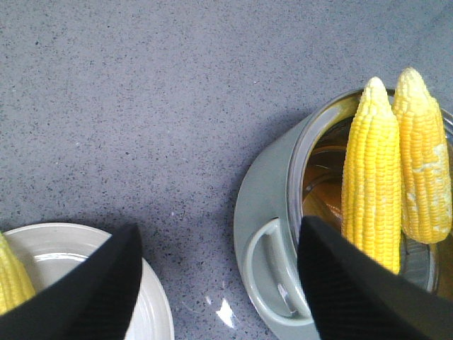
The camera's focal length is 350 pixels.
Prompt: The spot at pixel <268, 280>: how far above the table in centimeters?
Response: 10.2

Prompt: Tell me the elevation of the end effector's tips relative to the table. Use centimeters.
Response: 23.6

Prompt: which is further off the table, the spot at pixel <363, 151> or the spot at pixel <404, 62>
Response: spot at pixel <363, 151>

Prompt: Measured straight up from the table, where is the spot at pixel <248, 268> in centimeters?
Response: 12.3

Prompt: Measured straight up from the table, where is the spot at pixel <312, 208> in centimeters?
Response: 1.5

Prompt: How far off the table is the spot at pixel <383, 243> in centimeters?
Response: 10.7

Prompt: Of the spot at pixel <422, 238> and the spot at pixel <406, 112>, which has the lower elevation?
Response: spot at pixel <422, 238>

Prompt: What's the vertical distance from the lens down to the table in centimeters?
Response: 35.3

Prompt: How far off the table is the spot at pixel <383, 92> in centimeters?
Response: 15.6

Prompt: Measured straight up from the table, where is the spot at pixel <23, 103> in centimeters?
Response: 0.0

